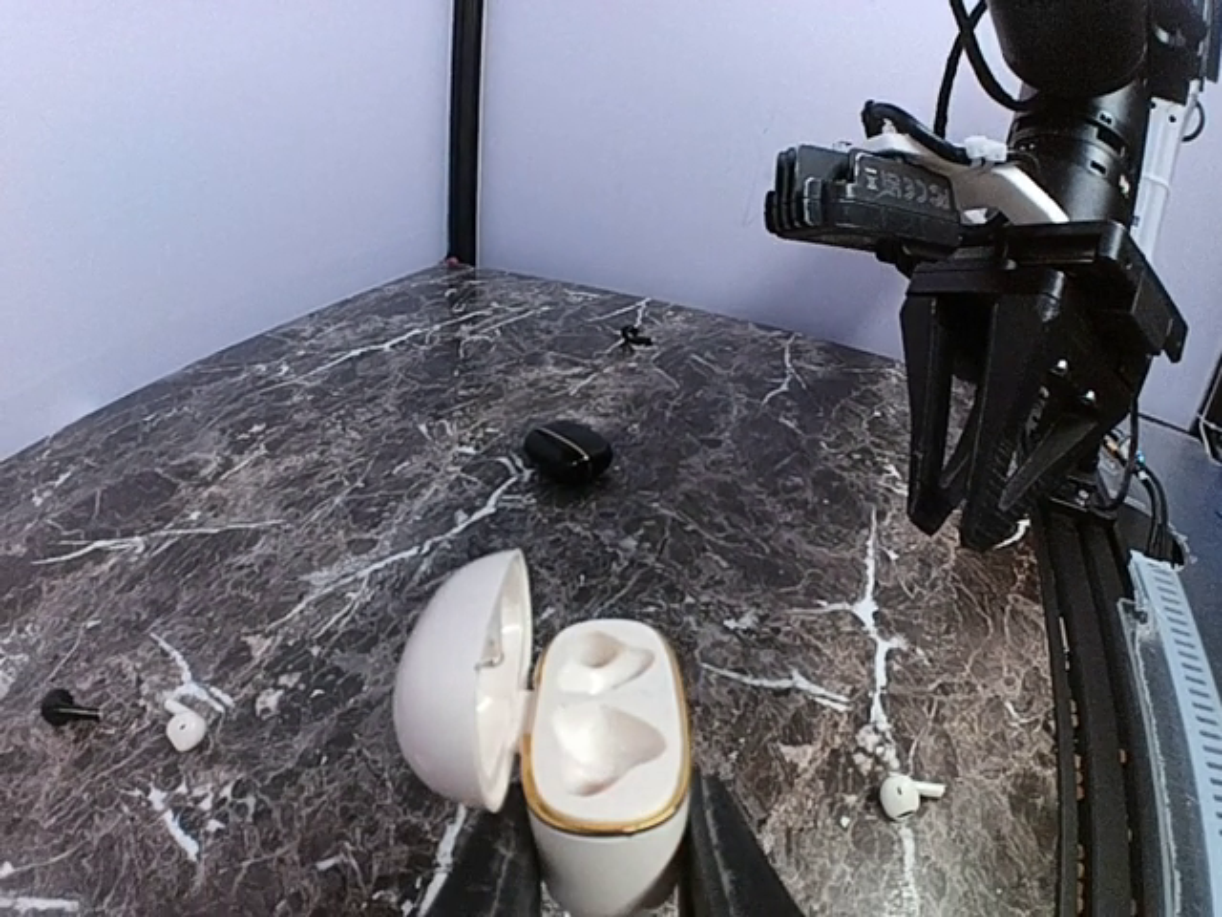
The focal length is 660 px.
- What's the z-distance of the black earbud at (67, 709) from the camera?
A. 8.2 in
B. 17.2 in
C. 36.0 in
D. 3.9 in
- A.
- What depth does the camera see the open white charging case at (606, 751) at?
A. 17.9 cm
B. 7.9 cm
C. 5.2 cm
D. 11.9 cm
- B.
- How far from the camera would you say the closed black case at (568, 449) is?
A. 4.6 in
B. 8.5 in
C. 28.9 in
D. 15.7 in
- D.
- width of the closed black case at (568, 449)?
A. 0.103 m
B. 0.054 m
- B.
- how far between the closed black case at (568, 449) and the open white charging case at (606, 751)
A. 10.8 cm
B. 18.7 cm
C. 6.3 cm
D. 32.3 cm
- D.
